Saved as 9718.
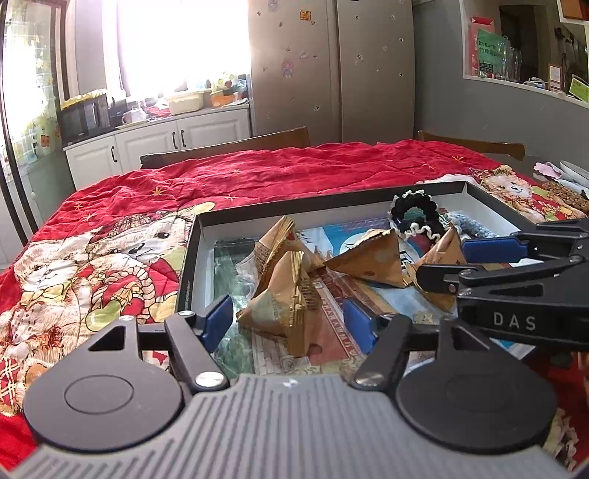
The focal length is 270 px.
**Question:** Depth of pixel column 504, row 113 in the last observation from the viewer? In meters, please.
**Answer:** 0.813m.

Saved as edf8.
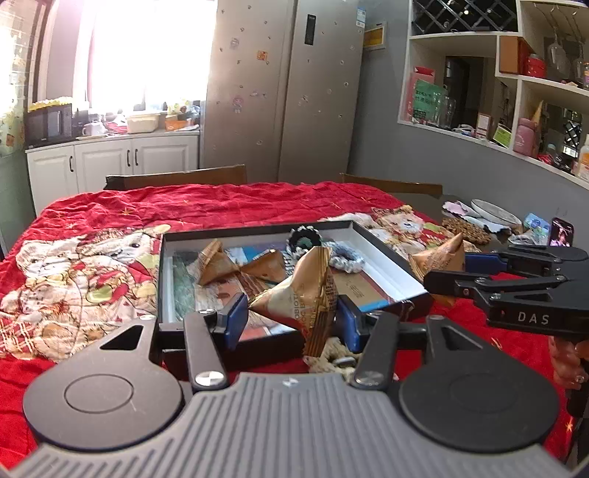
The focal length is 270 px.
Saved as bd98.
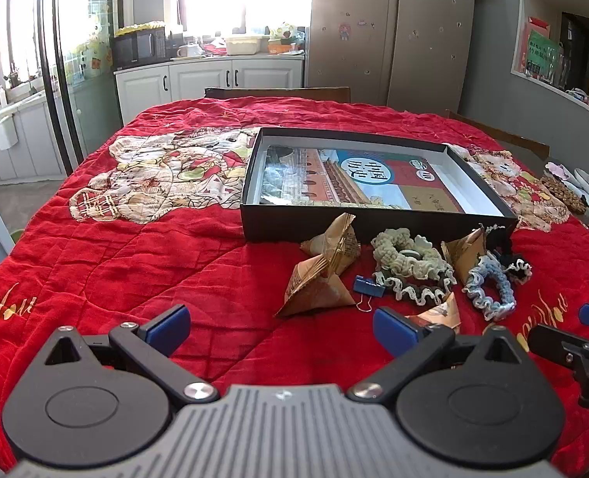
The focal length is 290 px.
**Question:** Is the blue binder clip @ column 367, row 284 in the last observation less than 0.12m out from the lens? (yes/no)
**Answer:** No.

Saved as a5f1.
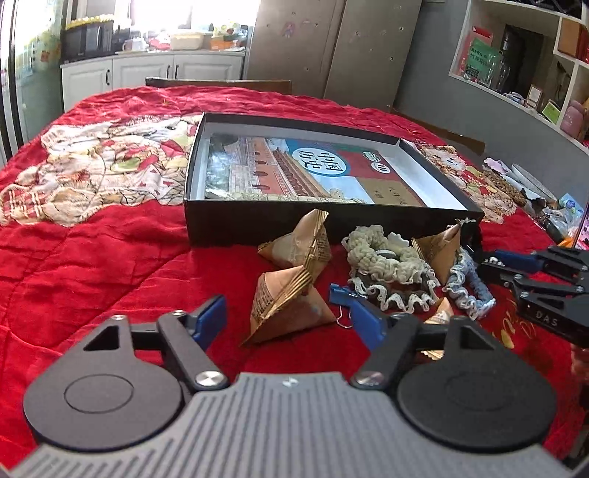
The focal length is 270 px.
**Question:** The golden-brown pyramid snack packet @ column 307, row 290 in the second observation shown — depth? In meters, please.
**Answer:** 0.136m.

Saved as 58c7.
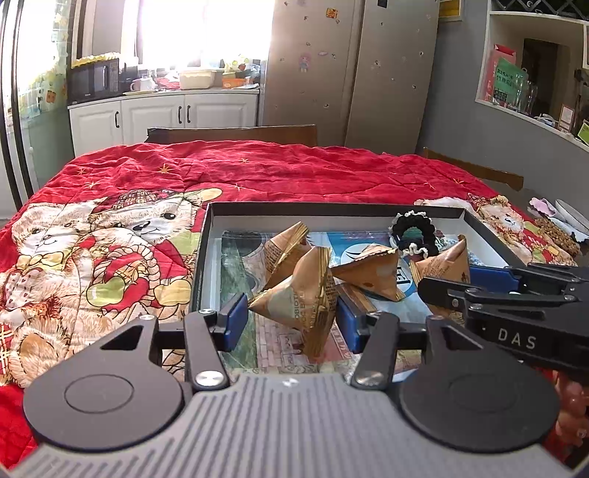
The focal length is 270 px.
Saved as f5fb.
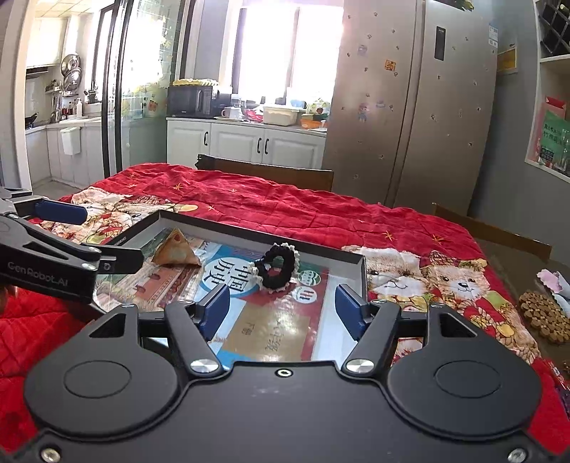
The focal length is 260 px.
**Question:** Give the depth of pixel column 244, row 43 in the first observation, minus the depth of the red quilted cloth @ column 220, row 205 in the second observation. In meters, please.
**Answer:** 0.584m.

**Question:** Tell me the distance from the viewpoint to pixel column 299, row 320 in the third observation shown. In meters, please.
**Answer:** 0.213m.

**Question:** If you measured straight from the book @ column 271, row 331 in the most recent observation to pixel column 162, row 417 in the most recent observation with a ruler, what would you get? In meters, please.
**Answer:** 0.230m.

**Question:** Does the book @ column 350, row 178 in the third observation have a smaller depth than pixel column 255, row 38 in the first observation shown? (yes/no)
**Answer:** Yes.

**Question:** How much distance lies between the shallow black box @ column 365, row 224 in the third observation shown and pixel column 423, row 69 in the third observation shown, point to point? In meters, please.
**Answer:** 1.497m.

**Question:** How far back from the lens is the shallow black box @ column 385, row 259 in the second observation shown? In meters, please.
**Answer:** 0.404m.

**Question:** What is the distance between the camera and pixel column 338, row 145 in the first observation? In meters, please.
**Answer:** 0.549m.

